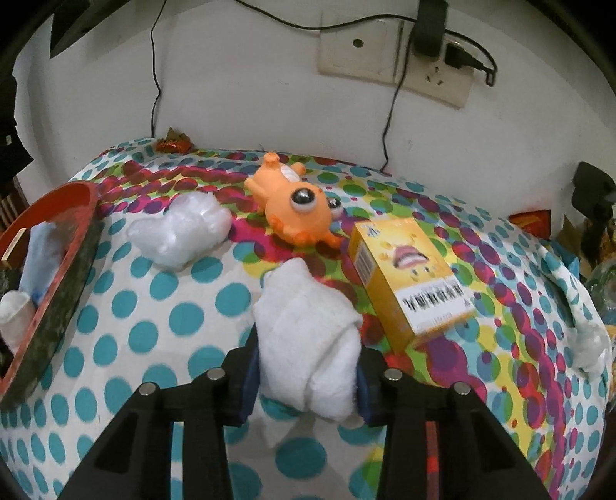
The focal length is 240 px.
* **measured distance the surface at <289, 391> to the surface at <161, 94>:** 43 cm.
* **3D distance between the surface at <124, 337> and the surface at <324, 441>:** 14 cm.
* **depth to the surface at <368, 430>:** 10 cm.
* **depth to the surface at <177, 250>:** 14 cm.
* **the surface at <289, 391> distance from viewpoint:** 8 cm.
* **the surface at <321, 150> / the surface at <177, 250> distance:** 22 cm.
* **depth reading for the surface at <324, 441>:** 9 cm.
